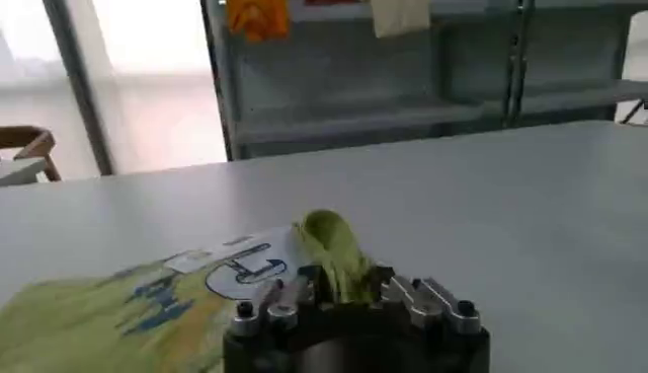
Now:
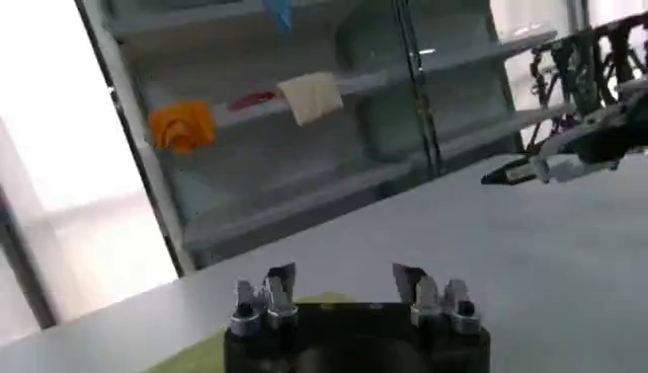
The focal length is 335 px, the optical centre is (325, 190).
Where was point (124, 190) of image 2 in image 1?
[187, 67]
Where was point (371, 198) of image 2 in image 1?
[426, 137]
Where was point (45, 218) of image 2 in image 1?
[113, 78]
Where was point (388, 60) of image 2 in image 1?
out of view
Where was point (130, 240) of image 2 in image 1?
[185, 119]
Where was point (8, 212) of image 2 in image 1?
[83, 64]
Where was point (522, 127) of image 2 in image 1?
[622, 100]
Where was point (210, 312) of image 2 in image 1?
[262, 197]
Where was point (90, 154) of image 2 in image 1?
[161, 23]
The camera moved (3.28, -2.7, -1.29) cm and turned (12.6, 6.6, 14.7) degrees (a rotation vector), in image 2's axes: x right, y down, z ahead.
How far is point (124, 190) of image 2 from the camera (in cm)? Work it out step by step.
Match in image 1: (187, 67)
Lens distortion: small
With the camera's turn undone = (187, 67) rotated by (-12.6, -6.6, -14.7) degrees = (129, 184)
Disparity in y = 184 - 190 = -6 px, too small to triangulate
Depth ≈ 153.7 cm
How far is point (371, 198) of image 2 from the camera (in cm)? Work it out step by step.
Match in image 1: (426, 137)
Lens distortion: small
With the camera's turn undone = (426, 137) rotated by (-12.6, -6.6, -14.7) degrees = (377, 193)
Disparity in x = 377 - 371 = 6 px, too small to triangulate
Depth ≈ 169.8 cm
